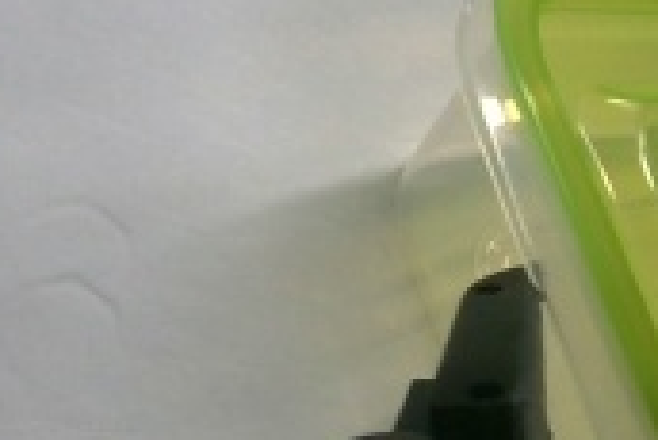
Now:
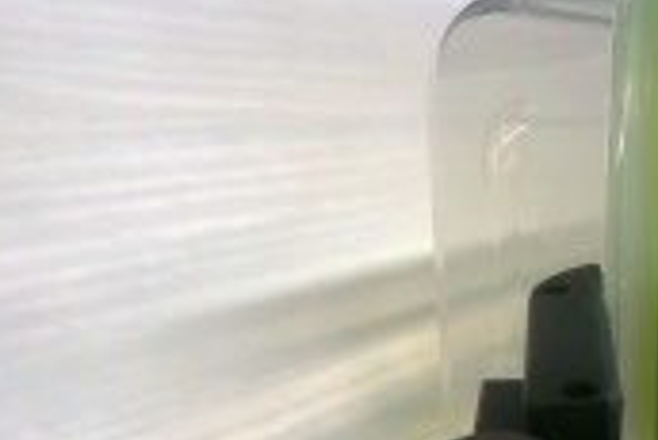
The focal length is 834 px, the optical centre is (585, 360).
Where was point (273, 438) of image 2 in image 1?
out of view
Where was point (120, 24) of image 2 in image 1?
out of view
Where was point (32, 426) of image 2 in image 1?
out of view
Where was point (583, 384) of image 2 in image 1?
on the gripper
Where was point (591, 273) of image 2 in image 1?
moved
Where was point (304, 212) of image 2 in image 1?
out of view
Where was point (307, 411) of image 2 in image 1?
out of view
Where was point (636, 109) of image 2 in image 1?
moved
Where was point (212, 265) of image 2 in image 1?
out of view
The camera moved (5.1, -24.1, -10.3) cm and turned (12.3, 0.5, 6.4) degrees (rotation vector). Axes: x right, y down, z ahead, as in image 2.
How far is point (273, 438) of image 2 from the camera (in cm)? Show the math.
Same point in image 1: out of view, so can't triangulate
Depth by eye ~ 35.3 cm
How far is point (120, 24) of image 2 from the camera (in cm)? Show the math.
Same point in image 1: out of view, so can't triangulate
Depth by eye ~ 31.6 cm
